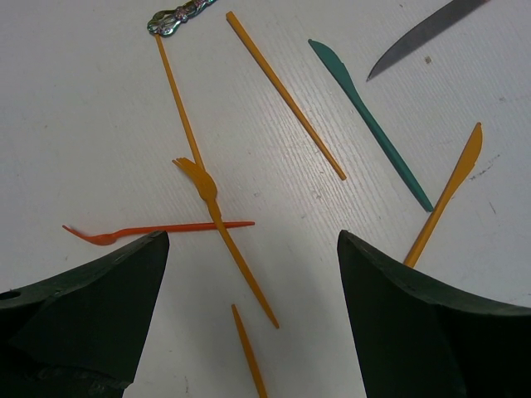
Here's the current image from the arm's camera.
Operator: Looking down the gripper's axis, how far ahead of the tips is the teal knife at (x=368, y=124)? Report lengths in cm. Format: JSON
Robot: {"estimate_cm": 15.9}
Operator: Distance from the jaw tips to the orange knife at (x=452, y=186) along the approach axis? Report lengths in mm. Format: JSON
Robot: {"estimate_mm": 111}
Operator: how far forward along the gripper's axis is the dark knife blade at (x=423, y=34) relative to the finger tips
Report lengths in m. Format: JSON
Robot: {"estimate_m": 0.220}
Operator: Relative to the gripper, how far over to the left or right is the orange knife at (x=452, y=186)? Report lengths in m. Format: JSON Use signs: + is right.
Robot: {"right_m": 0.171}
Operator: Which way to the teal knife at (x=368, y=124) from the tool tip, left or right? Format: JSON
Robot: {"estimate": "right"}
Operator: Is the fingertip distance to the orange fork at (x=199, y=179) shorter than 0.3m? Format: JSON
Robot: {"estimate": true}
